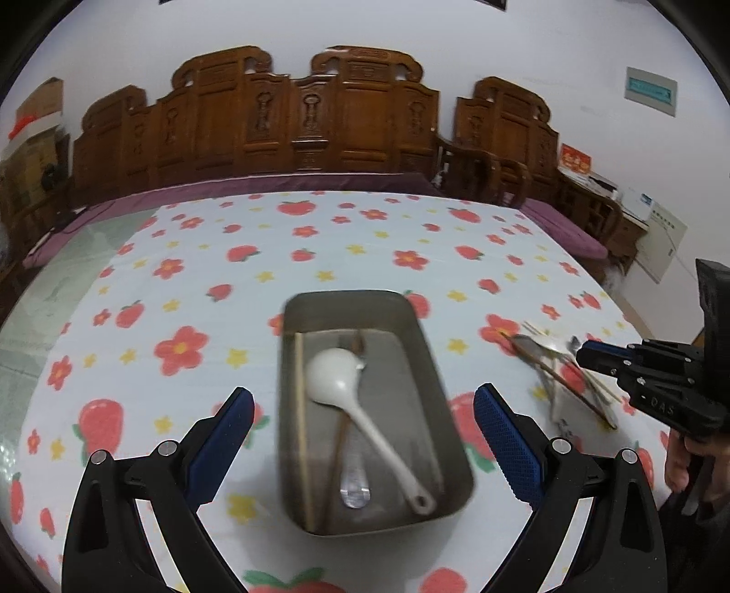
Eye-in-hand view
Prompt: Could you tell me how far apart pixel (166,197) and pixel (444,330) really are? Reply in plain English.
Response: In the real scene, pixel (166,197) and pixel (444,330) are separated by 47.1 inches, point to point.

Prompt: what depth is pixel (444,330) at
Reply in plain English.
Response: From the lens, pixel (444,330) is about 12.5 inches away.

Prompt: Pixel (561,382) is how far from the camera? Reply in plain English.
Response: Pixel (561,382) lies at roughly 10.3 inches from the camera.

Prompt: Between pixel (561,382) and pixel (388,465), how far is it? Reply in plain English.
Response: The 3D distance between pixel (388,465) and pixel (561,382) comes to 8.9 inches.

